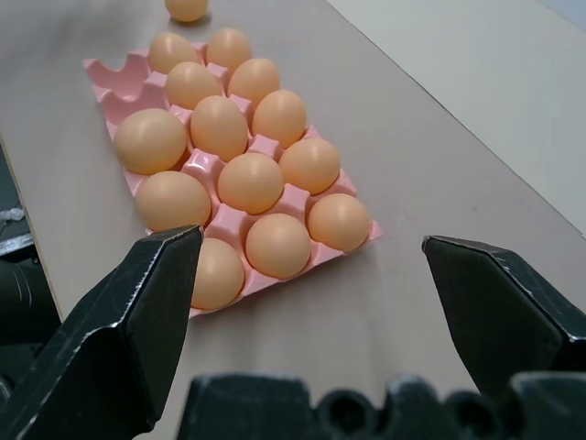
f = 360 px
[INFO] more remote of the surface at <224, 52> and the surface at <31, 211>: The surface at <224, 52>.
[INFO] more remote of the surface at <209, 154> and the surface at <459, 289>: The surface at <209, 154>.
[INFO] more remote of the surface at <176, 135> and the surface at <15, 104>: The surface at <15, 104>.
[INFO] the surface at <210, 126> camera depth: 24.3 centimetres.
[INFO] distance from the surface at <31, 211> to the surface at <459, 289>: 26.3 centimetres.
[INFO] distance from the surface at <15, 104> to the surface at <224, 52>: 17.5 centimetres.
